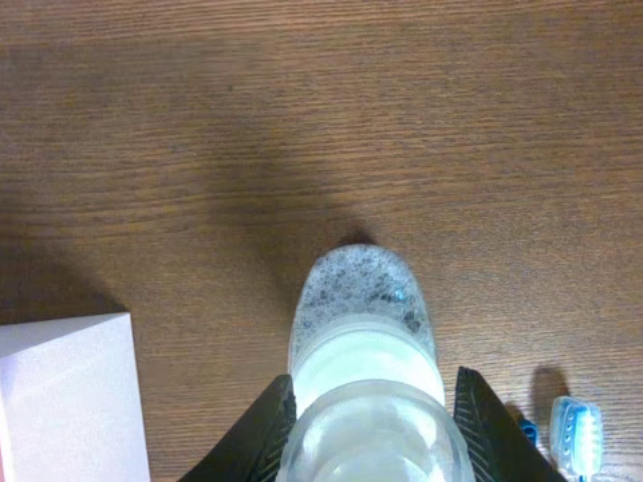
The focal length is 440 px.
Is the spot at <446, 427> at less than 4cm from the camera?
nope

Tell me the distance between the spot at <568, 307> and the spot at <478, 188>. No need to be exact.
8cm

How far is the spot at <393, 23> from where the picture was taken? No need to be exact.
23cm

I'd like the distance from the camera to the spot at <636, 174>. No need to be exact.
23cm

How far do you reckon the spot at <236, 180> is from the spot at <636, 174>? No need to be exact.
22cm

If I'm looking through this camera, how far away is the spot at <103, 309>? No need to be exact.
24cm

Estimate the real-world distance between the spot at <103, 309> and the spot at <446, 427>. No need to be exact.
21cm

